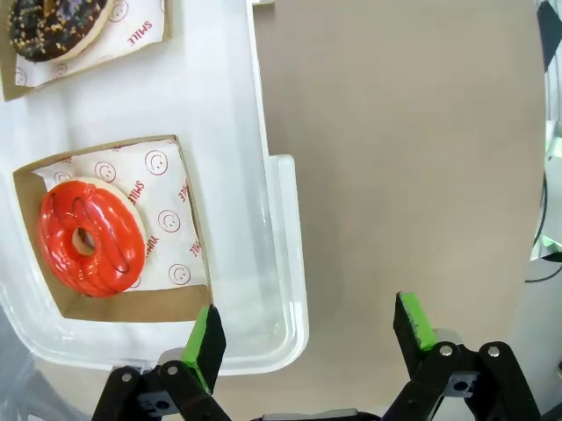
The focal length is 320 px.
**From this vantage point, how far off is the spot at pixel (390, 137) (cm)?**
The camera is 23.1 cm from the spot at pixel (390, 137).

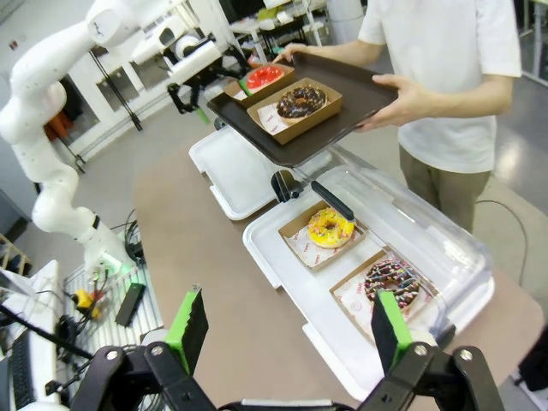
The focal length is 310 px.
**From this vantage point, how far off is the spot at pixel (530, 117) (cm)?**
The camera is 175.1 cm from the spot at pixel (530, 117).

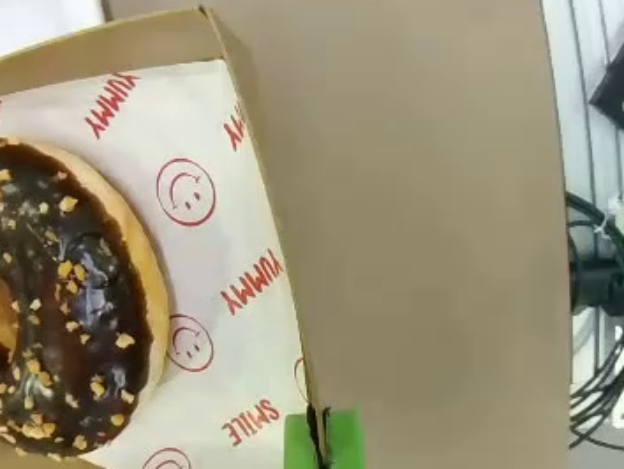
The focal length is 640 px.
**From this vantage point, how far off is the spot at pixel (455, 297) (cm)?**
The camera is 41.5 cm from the spot at pixel (455, 297).

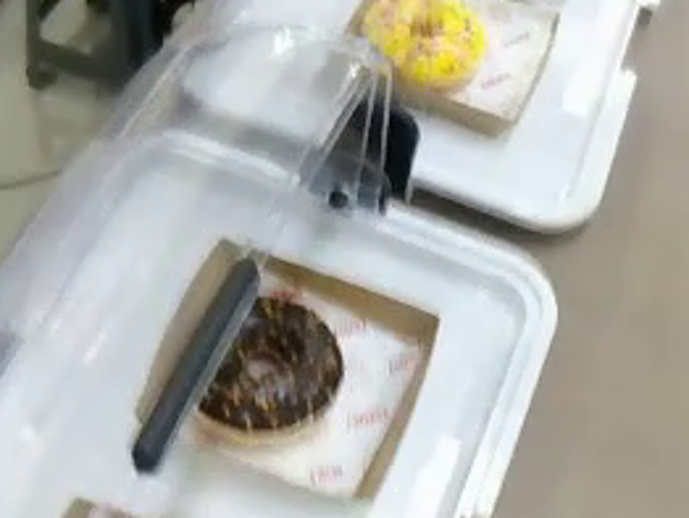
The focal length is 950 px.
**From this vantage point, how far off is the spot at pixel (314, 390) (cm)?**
The camera is 55.7 cm from the spot at pixel (314, 390).

